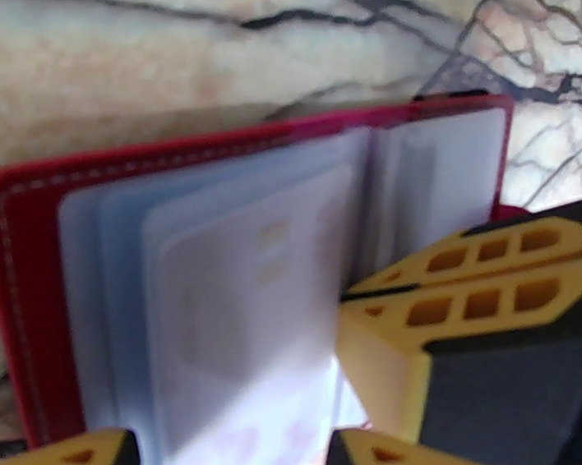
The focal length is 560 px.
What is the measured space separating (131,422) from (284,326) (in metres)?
0.038

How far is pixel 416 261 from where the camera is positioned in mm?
133

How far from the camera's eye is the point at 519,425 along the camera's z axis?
0.095 meters

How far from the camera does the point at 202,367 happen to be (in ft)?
0.333

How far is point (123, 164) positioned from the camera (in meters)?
0.083

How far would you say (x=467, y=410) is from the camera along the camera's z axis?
0.098m

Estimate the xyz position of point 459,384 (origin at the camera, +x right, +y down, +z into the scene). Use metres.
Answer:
(0.032, 0.028, 0.096)

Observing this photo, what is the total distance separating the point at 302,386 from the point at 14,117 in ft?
0.296

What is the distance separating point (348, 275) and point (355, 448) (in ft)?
0.174

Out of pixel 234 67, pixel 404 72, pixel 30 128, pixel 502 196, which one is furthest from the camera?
pixel 502 196

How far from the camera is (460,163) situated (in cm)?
14.9

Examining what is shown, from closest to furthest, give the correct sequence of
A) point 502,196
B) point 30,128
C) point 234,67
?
point 30,128, point 234,67, point 502,196

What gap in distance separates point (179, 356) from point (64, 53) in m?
0.056

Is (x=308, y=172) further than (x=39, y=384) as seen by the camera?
Yes

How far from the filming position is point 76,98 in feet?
0.255

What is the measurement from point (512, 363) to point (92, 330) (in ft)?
0.238

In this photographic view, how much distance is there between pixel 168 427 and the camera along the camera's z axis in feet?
0.326

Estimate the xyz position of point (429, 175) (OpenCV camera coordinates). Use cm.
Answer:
(3.6, -1.4, 13.9)

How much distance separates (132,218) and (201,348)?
30 mm

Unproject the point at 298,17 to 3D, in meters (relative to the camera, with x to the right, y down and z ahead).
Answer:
(0.002, -0.042, 0.102)

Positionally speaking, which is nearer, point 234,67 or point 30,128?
point 30,128

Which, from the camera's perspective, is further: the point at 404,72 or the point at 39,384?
the point at 404,72

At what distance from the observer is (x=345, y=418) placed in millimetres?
155
